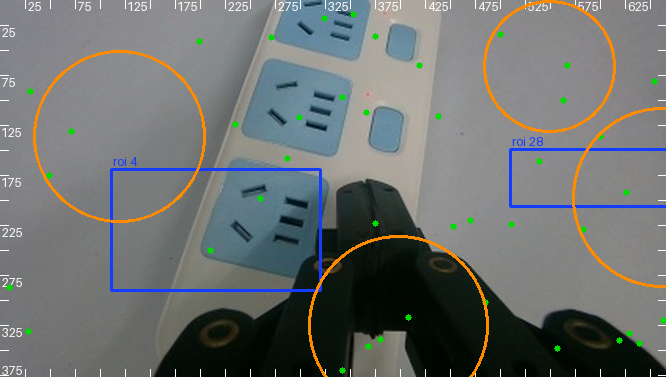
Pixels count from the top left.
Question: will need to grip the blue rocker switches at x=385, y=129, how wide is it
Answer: 0.4 inches.

